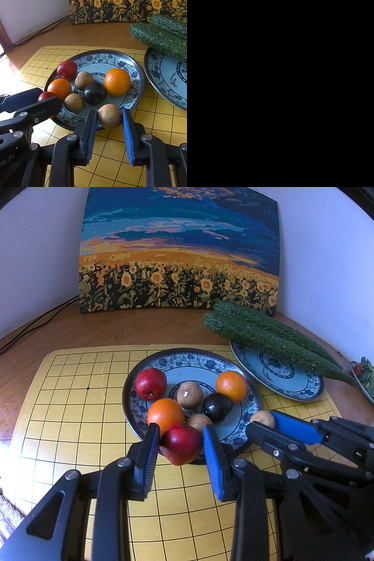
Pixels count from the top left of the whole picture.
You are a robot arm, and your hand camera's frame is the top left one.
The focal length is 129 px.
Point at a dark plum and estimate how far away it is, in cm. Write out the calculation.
Location: (95, 93)
Endpoints: (84, 99), (105, 88)
Span in pixels = sqrt((105 - 84)**2 + (99 - 88)**2) = 24 px
True span ~ 2.9 cm
Depth = focal length * true span / span in pixels = 129 * 2.9 / 24 = 15.6 cm
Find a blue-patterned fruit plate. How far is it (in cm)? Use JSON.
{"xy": [127, 62], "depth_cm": 20.2}
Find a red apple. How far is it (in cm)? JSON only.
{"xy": [67, 70], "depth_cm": 18.3}
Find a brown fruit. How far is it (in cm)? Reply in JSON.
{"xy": [109, 116], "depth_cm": 11.0}
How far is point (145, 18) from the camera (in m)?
0.324
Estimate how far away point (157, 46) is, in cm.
18.1
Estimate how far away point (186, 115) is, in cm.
13.9
